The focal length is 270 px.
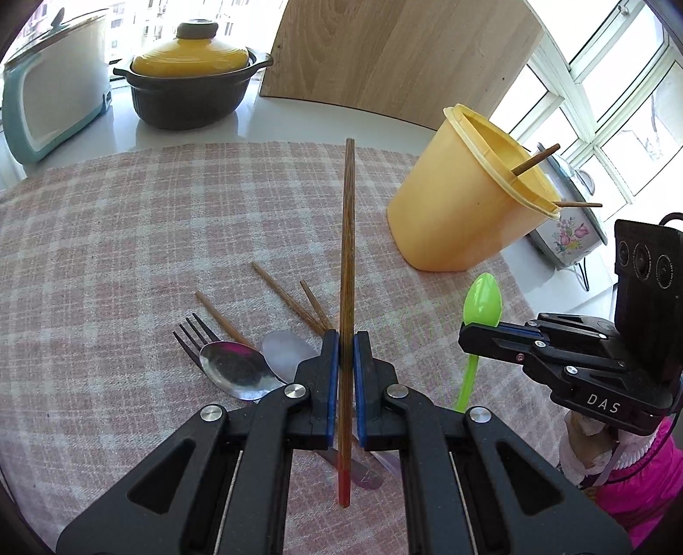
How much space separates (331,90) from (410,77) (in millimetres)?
151

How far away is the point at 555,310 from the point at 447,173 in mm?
397

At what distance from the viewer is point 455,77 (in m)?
0.391

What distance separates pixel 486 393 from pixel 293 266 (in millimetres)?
228

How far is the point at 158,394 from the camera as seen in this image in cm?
13.2

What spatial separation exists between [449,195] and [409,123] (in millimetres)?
370

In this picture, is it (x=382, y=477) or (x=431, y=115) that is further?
(x=431, y=115)

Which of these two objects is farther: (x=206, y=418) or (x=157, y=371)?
(x=157, y=371)

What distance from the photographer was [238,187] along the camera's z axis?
0.229 meters

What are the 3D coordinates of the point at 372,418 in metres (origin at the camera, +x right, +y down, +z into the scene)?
(0.009, 0.042, 0.072)

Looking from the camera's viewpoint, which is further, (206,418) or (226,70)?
(226,70)

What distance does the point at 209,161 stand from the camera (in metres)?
0.230

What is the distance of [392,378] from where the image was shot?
0.294 ft

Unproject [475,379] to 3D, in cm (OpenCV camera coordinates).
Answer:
(13.5, 10.3, 23.4)

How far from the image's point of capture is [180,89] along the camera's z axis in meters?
0.177

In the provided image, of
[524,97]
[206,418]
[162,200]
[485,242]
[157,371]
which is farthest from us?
[524,97]

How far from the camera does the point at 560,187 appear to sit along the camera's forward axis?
1.133 ft

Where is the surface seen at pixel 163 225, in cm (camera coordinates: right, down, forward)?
(-14.6, -4.2, 18.3)

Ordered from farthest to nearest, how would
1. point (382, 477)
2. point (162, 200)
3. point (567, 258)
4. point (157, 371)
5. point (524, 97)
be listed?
1. point (524, 97)
2. point (567, 258)
3. point (162, 200)
4. point (382, 477)
5. point (157, 371)

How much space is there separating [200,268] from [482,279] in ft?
0.635

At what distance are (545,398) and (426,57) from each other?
1.888 ft

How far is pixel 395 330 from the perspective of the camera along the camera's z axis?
226 mm

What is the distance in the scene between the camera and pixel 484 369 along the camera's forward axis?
0.799 ft
